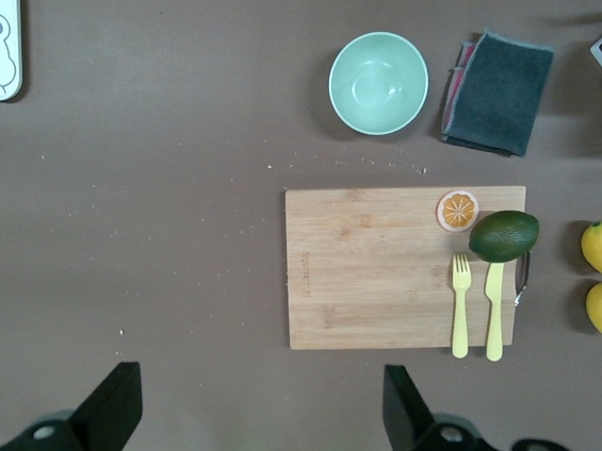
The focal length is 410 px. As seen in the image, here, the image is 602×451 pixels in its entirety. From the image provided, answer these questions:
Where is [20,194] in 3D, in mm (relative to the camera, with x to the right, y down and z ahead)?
(-404, -45, 582)

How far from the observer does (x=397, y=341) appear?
60.8cm

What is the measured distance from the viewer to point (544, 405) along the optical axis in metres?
0.64

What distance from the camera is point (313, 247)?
0.58 meters

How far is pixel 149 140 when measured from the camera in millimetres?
565

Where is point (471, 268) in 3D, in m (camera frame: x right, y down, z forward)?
(0.239, 0.061, 0.581)

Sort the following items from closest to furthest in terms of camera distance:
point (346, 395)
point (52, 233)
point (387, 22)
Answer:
point (387, 22), point (52, 233), point (346, 395)

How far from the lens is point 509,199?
56.2 centimetres

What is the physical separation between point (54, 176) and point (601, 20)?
0.76 metres

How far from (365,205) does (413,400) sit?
0.45 m

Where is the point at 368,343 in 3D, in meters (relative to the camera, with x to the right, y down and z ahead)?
(0.099, 0.174, 0.609)

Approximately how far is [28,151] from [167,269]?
256 mm

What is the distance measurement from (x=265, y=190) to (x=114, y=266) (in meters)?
0.25

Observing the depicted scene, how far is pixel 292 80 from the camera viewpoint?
548 millimetres

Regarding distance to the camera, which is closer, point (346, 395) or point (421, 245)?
point (421, 245)

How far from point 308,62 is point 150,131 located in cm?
23.4

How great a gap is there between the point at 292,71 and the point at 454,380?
51.4 centimetres

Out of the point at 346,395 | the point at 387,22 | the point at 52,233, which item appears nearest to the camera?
the point at 387,22

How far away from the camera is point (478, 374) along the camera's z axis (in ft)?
2.07

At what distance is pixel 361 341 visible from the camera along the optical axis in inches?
23.96

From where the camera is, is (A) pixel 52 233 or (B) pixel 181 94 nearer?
(B) pixel 181 94

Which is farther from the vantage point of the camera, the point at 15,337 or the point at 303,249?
the point at 15,337

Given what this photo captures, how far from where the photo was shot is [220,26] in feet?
1.75
